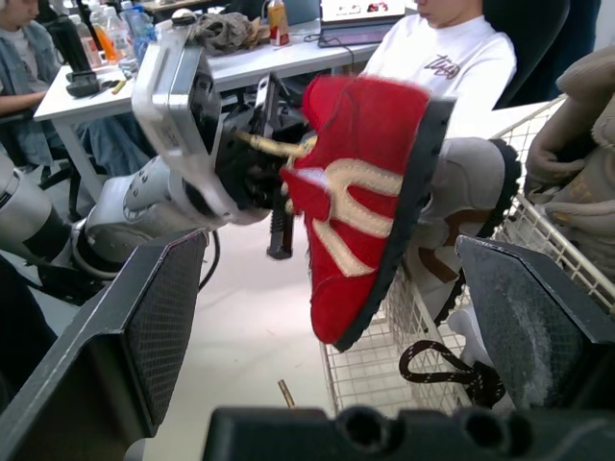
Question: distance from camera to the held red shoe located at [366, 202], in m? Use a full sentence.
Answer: The range from the camera to the held red shoe located at [366, 202] is 0.166 m.

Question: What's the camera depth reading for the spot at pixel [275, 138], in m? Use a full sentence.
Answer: The spot at pixel [275, 138] is at a depth of 0.240 m.

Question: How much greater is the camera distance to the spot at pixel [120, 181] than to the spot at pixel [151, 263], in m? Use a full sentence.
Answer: The depth gap between the spot at pixel [151, 263] and the farther spot at pixel [120, 181] is 0.229 m.

